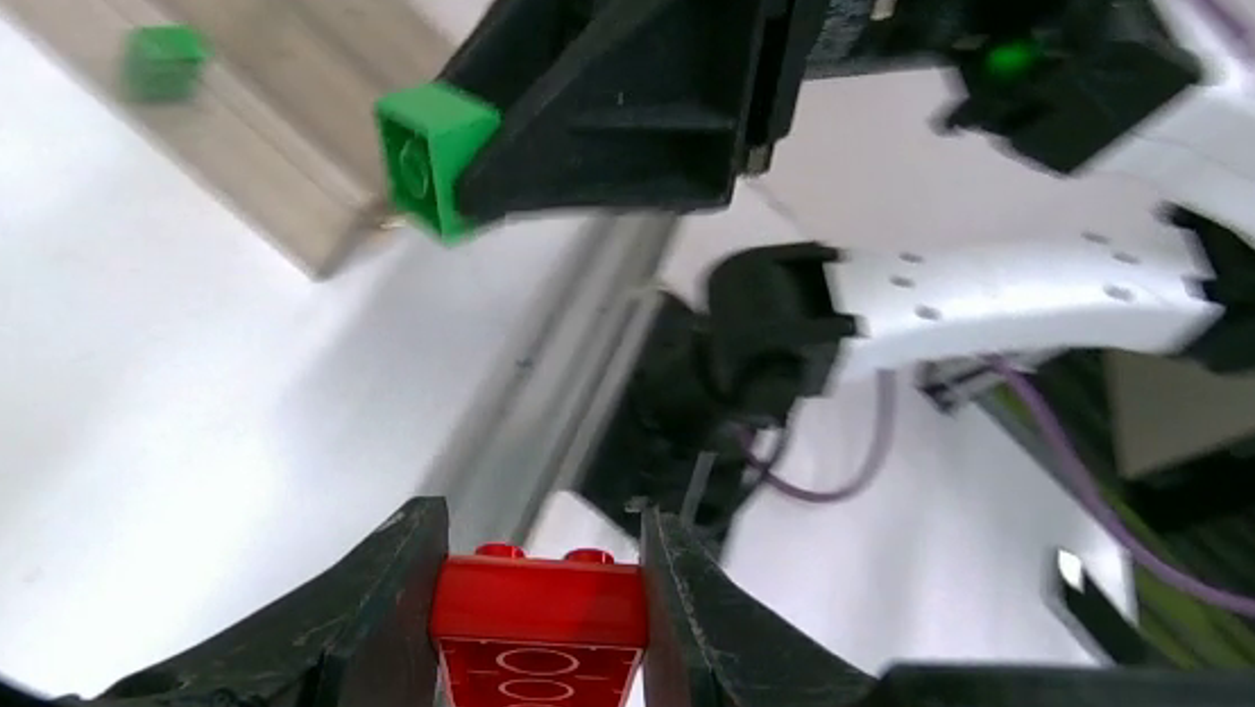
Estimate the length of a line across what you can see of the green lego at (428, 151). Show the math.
Physical span ≈ 3.6 cm
Endpoints: (412, 213), (446, 84)
Span in pixels = √((446 - 412)² + (213 - 84)²) = 133 px
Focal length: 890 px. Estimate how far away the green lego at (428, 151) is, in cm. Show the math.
Distance = focal length · physical span / span in pixels = 890 · 3.6 / 133 = 24.1 cm
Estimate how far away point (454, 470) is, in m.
0.486
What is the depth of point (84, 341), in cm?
39.1
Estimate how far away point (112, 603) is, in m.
0.353
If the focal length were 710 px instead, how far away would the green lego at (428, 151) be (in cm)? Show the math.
Distance = focal length · physical span / span in pixels = 710 · 3.6 / 133 = 19.2 cm
